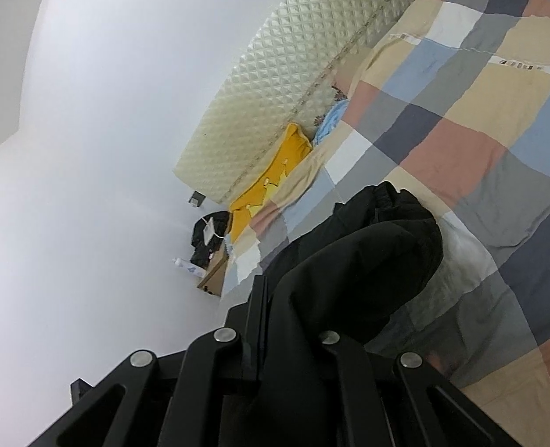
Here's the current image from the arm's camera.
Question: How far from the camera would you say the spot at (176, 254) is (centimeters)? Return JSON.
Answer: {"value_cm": 180.2}

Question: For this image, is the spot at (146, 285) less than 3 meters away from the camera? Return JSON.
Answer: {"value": true}

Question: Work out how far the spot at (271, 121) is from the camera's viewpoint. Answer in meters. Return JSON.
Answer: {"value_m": 1.275}

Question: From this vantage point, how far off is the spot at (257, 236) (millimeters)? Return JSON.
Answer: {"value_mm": 1224}

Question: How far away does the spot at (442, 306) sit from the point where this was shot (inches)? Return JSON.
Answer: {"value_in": 14.3}

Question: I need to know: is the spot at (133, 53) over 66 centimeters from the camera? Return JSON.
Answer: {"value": true}

